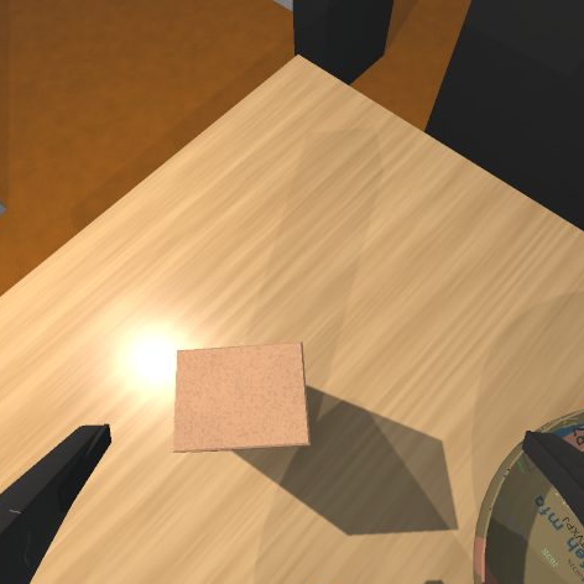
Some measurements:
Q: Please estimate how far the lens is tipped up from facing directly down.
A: 22 deg
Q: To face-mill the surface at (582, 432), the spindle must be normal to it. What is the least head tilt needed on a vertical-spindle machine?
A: 42 deg
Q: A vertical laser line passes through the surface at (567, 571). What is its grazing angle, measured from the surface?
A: 90 deg
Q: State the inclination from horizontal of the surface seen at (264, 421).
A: 0 deg
